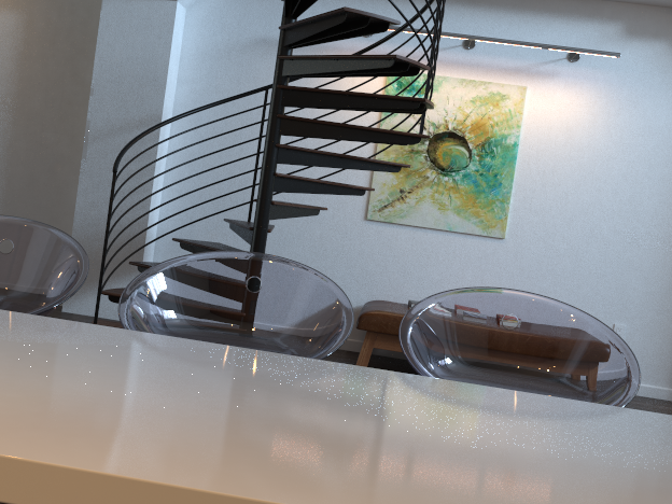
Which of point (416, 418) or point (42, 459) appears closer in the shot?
point (42, 459)

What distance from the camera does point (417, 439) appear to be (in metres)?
1.33

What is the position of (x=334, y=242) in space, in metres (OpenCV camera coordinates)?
(-0.01, -0.07, 7.65)

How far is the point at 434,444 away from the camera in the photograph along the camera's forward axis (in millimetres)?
1318

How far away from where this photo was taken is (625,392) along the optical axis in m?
2.03

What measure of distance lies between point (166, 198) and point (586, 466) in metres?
6.69

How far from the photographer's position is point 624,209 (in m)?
7.48

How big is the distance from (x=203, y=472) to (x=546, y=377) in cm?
141

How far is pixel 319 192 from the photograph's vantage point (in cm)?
652

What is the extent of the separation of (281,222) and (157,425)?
6.50m

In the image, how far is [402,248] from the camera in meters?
7.61

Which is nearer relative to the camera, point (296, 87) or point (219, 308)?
point (219, 308)

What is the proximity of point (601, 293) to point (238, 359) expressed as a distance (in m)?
6.19

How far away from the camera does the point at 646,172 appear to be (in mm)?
7453

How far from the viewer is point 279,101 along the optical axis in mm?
6116

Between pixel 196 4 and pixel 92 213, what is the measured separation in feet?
6.18

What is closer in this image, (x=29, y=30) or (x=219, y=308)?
(x=219, y=308)

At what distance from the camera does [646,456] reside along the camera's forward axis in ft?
4.72

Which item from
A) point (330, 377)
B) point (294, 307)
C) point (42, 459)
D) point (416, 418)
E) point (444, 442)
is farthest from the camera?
point (294, 307)

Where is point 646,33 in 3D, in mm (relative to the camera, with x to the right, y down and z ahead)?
(2387, -1678, 7407)

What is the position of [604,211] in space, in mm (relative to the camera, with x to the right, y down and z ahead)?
(2083, -315, 7486)

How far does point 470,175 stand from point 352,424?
20.7 ft

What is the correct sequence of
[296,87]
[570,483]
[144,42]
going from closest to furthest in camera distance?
[570,483] < [296,87] < [144,42]
